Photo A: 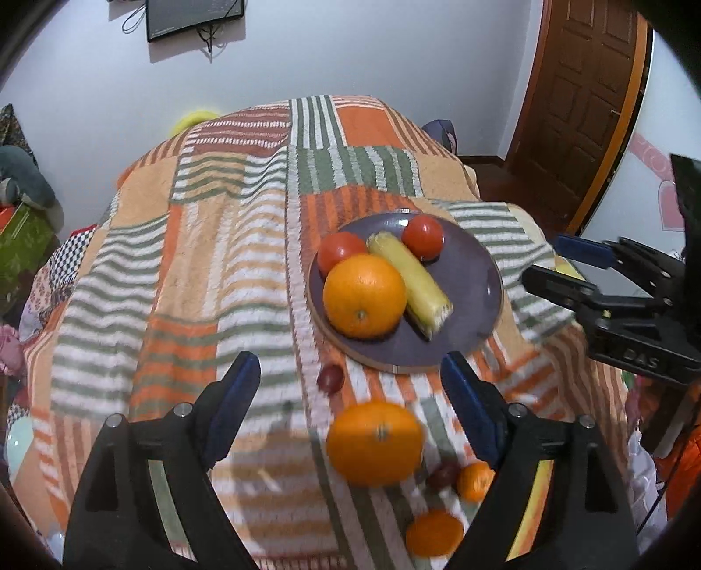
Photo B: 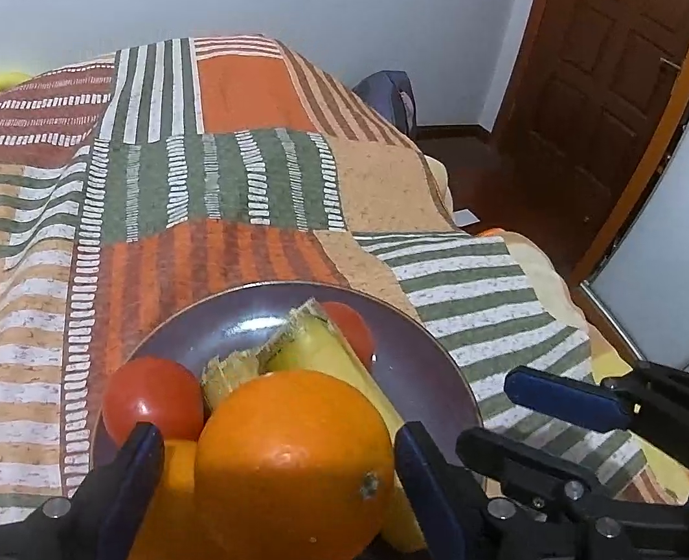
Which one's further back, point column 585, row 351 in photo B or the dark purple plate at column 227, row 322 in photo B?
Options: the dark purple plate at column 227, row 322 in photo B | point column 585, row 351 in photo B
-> point column 585, row 351 in photo B
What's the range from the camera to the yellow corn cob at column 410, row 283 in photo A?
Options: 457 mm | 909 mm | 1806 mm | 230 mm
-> 230 mm
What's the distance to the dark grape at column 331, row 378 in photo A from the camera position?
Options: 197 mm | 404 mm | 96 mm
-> 197 mm
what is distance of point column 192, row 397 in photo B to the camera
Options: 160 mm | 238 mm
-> 160 mm
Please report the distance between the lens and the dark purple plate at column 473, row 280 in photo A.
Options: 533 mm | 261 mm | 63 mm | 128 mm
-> 261 mm
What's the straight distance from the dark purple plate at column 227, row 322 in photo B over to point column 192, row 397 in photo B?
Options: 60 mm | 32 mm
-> 60 mm
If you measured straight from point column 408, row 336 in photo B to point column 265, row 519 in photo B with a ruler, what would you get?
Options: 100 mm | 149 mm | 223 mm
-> 149 mm
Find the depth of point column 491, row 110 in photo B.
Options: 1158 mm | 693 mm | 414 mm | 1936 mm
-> 1936 mm
